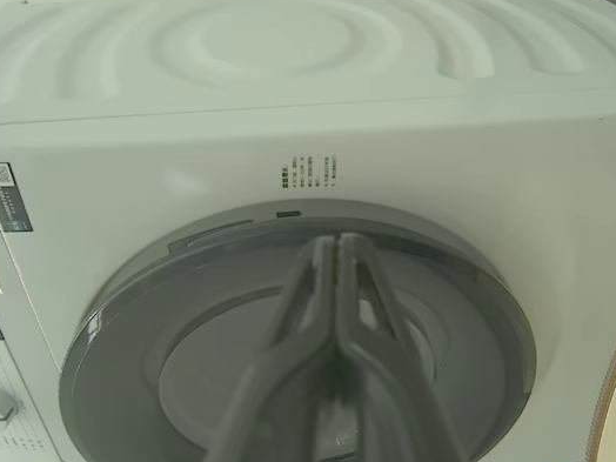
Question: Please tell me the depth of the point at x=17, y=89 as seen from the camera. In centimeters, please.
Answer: 44.1

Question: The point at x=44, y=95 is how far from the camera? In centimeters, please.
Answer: 43.4

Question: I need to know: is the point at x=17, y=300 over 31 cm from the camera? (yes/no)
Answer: Yes

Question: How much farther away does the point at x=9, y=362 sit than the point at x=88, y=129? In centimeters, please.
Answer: 9.2

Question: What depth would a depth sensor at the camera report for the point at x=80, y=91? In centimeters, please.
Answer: 43.7

